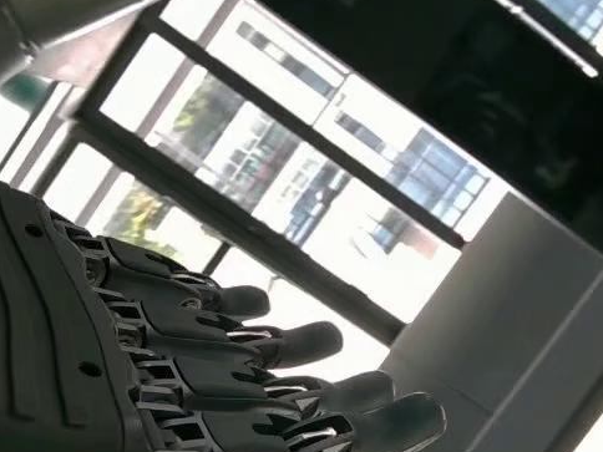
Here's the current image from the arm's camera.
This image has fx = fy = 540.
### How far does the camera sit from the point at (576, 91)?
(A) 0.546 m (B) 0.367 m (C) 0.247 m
(A) 0.546 m

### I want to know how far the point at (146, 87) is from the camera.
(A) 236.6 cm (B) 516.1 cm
(A) 236.6 cm

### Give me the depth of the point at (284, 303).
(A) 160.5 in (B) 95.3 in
(B) 95.3 in

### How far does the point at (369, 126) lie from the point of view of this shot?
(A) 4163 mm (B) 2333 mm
(B) 2333 mm

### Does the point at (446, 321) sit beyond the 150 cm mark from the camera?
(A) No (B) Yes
(B) Yes

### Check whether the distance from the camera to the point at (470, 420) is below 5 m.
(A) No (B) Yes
(B) Yes

